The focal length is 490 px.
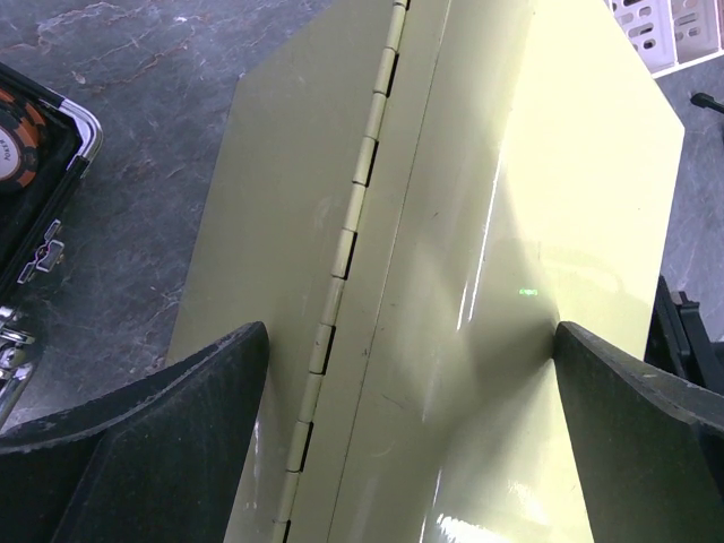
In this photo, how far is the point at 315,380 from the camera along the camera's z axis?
0.405 feet

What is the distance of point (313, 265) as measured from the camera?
13.6 centimetres

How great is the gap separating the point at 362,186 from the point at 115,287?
0.185 m

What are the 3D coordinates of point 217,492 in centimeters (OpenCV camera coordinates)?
(-3.2, 5.0, 11.4)

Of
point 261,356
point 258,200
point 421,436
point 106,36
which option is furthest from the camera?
point 106,36

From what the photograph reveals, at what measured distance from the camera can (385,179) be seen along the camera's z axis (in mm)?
122

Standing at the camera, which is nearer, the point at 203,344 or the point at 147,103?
the point at 203,344

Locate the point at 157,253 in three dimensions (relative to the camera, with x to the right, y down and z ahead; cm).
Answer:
(-10.6, -0.9, 26.8)

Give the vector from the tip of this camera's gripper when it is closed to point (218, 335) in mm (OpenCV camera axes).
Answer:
(-71, 6, 53)

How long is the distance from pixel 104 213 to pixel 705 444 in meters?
0.264

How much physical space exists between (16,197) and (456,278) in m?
0.198

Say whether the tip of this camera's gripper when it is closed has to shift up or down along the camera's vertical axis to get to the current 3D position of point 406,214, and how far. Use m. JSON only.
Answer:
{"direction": "up", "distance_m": 0.033}

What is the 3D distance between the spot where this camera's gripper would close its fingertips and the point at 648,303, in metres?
0.102

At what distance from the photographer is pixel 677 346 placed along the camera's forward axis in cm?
23.5

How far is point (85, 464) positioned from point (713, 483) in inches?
3.48

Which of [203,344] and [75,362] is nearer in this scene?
[203,344]

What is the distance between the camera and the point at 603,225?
0.493 ft

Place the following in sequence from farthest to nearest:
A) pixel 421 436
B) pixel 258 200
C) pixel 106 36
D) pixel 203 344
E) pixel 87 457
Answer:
pixel 106 36 → pixel 203 344 → pixel 258 200 → pixel 421 436 → pixel 87 457

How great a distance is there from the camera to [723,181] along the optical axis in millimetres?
597

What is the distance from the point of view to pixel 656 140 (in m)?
0.172

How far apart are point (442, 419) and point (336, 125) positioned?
0.286 ft

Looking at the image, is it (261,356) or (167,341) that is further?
(167,341)

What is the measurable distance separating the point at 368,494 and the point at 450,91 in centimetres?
9.6

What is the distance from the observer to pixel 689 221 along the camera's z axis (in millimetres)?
556

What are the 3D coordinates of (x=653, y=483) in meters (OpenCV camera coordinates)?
(0.052, 0.038, 0.082)

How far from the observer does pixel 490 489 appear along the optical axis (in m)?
0.123

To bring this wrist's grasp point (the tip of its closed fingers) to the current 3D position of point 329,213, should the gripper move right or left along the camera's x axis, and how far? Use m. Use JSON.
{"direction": "left", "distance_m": 0.023}
